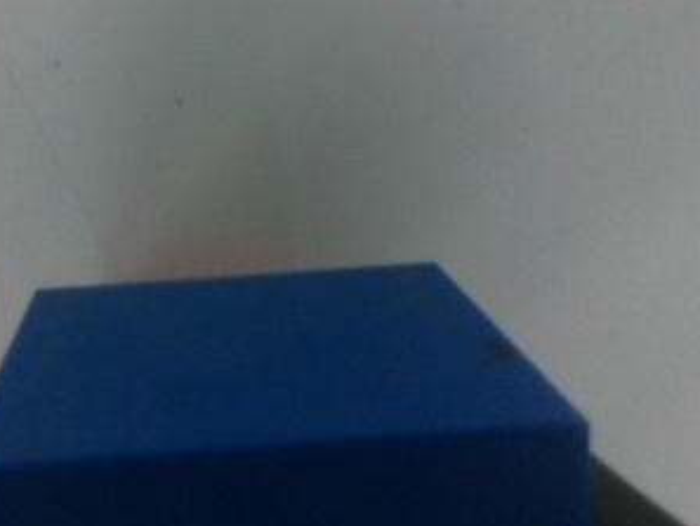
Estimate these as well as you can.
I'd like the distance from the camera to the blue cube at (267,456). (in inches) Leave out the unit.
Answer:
4.6
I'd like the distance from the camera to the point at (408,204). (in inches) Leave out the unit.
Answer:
10.1
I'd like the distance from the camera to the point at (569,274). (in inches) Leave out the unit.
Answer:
10.4
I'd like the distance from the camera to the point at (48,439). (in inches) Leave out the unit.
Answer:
4.4
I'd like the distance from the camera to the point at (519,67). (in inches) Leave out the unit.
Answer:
10.2
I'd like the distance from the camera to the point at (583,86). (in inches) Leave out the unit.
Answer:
10.4
